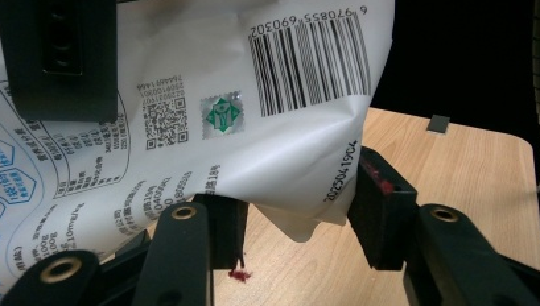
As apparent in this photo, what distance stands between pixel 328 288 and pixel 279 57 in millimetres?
170

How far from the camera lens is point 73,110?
2.75 inches

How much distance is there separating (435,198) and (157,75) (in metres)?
0.261

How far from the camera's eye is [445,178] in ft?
0.913

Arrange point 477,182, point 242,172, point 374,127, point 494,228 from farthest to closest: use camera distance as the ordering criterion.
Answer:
point 374,127
point 477,182
point 494,228
point 242,172

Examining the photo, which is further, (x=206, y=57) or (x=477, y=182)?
(x=477, y=182)

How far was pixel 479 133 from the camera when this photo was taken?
341 millimetres

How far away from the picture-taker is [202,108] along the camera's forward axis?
81 mm

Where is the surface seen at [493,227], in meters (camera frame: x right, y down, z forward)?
(0.177, 0.059, 0.227)

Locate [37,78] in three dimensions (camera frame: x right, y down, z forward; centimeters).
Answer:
(-5.2, -1.7, 6.4)

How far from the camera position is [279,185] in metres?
0.072

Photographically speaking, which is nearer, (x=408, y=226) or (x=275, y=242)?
(x=408, y=226)

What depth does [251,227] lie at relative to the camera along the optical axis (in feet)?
0.797

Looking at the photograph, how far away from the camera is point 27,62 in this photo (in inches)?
2.44

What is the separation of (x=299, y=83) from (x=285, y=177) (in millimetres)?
25

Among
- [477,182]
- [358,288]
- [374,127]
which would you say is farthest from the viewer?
[374,127]

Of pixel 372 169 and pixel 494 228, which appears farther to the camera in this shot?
pixel 494 228

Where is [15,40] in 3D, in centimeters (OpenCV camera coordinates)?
(-5.4, -2.4, 6.0)

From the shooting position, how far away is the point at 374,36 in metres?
0.072

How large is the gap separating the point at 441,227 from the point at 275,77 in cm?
5.3

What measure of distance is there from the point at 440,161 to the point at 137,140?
0.310 m

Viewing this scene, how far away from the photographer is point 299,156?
0.071 metres
